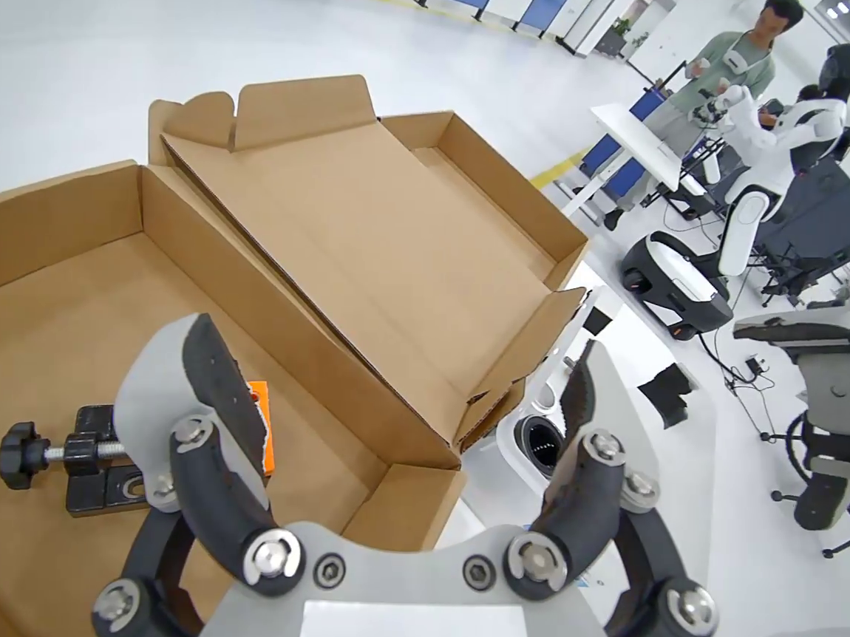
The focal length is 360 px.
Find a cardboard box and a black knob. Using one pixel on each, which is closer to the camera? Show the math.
Cardboard box: pixel (436, 264), depth ≈ 35.7 cm
Black knob: pixel (22, 448), depth ≈ 16.3 cm
Depths: 16.3 < 35.7
Answer: black knob
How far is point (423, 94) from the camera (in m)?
2.67
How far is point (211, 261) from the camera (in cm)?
26.5
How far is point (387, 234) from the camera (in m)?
0.35
